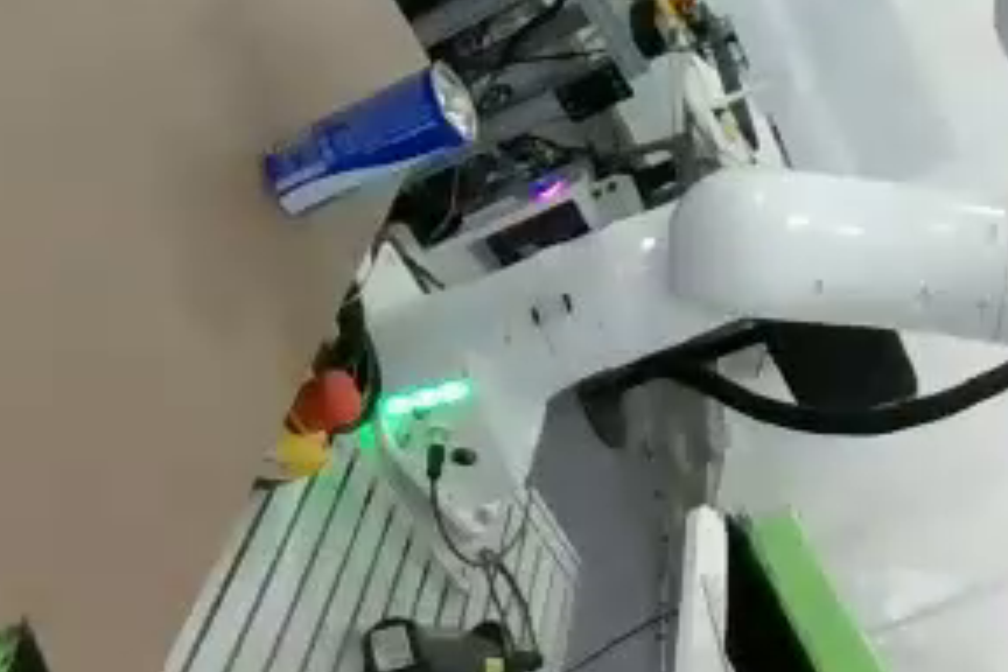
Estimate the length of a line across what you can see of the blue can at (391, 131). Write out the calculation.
Real size: about 13.2 cm
Opposite edges: (272, 185), (467, 98)
Size in the image = sqrt((467 - 272)^2 + (185 - 98)^2) = 214 px
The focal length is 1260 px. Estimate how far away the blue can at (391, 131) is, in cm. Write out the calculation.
Depth = focal length * real size / size in the image = 1260 * 13.2 / 214 = 77.7 cm
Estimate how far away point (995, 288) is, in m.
0.826
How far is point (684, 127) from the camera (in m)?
2.682
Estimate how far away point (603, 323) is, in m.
0.961
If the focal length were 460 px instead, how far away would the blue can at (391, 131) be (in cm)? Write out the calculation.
Depth = focal length * real size / size in the image = 460 * 13.2 / 214 = 28.4 cm
